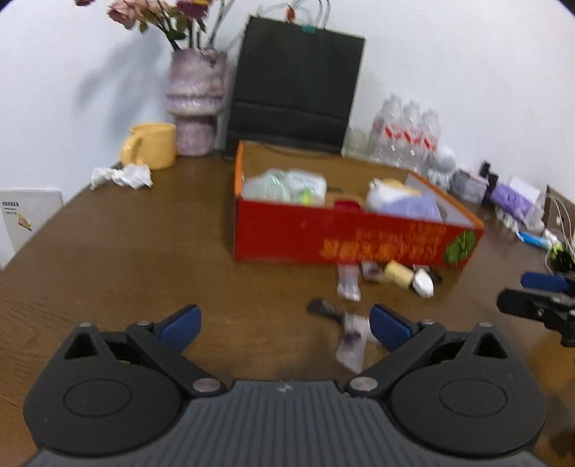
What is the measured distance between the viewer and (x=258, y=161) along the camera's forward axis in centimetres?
42.7

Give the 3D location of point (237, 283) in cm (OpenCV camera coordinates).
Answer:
(-4.5, 3.9, 23.9)

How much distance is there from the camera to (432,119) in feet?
1.97

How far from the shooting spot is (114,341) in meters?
0.08

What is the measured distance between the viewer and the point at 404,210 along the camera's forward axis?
1.077 ft

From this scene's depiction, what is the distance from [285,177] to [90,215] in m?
0.27

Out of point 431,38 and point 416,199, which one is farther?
point 431,38

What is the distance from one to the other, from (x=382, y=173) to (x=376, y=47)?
371 millimetres

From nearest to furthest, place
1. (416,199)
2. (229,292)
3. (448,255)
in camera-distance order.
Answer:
(229,292) < (448,255) < (416,199)

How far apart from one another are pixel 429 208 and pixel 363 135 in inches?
15.40

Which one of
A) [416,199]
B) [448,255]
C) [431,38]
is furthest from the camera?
[431,38]

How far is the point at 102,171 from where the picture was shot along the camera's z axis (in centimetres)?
35.3

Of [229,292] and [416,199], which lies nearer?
[229,292]

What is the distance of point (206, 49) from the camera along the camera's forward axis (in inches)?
16.22

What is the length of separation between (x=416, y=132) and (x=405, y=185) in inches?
9.45

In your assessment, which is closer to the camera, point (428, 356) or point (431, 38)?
point (428, 356)

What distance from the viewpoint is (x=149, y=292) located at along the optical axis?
209 mm

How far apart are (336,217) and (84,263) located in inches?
10.19

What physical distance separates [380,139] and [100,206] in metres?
0.62

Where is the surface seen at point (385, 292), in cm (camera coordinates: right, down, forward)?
(10.2, 5.4, 26.0)

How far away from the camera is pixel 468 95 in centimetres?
58.5

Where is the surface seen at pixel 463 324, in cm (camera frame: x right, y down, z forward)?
(18.9, 8.9, 23.2)

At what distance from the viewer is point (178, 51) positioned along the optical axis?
1.330 ft
